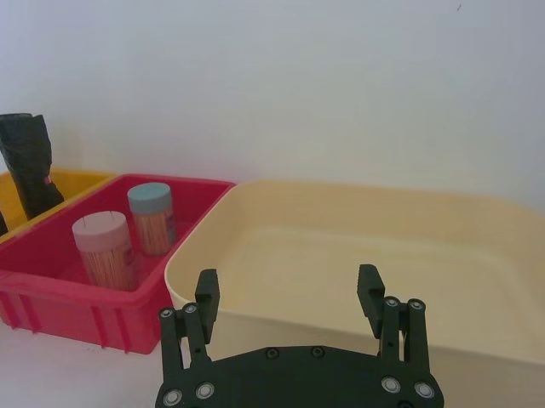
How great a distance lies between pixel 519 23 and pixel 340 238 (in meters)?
0.308

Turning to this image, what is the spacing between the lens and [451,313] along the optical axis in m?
0.341

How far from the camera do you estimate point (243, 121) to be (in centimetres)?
44.9

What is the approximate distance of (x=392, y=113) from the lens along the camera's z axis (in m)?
0.404

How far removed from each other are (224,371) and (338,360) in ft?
0.120

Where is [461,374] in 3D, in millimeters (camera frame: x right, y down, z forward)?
(107, 98, 190)

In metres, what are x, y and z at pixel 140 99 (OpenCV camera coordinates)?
(-0.184, -0.145, 0.467)

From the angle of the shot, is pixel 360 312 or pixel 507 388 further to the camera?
pixel 360 312

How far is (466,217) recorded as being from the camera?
0.418 meters

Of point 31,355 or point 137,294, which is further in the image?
point 31,355

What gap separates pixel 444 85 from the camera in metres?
0.380

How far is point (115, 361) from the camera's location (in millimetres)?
290

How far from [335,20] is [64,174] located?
44.2 centimetres

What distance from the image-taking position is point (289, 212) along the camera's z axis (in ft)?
1.536

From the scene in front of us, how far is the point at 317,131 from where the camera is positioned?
1.419ft

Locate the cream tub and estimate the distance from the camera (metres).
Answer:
(357, 247), 0.445 metres

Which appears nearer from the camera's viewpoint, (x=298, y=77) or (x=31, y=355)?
(x=31, y=355)

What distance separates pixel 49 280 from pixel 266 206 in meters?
0.267
